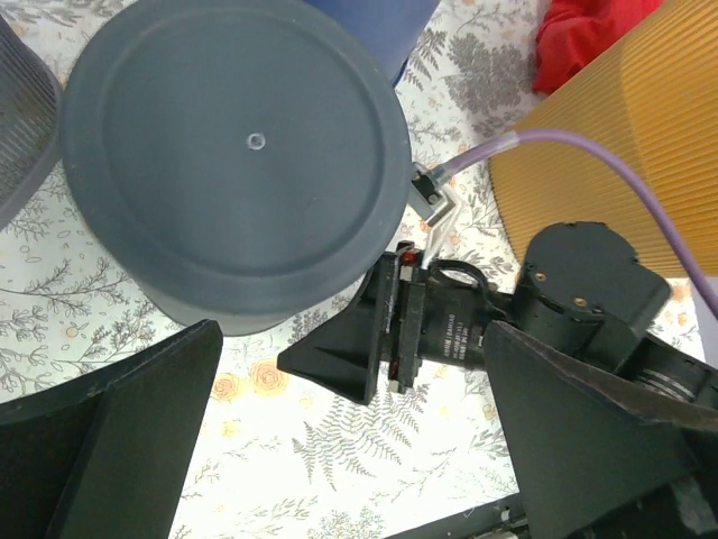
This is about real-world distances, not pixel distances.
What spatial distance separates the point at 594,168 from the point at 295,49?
0.296 meters

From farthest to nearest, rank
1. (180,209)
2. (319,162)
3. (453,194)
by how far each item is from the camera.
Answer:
(453,194), (319,162), (180,209)

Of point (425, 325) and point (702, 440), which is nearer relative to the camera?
point (702, 440)

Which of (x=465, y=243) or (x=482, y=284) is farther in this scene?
(x=465, y=243)

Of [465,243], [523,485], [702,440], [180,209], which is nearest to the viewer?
[702,440]

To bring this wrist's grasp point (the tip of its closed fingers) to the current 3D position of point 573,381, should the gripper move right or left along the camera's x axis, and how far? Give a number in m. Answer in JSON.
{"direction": "right", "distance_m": 0.049}

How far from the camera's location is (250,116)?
197 millimetres

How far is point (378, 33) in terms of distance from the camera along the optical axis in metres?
0.354

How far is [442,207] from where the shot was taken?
0.286m

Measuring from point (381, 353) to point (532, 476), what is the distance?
192mm

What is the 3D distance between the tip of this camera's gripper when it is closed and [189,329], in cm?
5.2

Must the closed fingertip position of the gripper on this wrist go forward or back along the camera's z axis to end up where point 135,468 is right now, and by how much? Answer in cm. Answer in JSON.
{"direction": "back", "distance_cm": 5.5}

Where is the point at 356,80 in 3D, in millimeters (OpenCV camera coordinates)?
(-3, -97, 216)

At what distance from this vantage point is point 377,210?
21.5cm

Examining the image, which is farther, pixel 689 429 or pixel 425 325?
pixel 425 325

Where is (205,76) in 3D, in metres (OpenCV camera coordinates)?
(-0.069, -0.088, 0.192)

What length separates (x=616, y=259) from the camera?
0.216 m

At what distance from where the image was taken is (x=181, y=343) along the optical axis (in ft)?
0.395

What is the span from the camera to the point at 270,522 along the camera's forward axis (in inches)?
16.15

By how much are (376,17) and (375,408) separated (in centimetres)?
35.8

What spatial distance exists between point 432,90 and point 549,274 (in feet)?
1.228

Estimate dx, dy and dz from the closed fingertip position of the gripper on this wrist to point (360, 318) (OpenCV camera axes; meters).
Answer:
(0.003, 0.010, 0.144)

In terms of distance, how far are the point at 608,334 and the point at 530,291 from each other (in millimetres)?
42

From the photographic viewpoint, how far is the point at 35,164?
364mm

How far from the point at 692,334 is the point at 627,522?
2.254 feet

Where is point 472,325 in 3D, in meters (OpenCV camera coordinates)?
(0.072, 0.032, 0.284)

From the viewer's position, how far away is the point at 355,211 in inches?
8.30
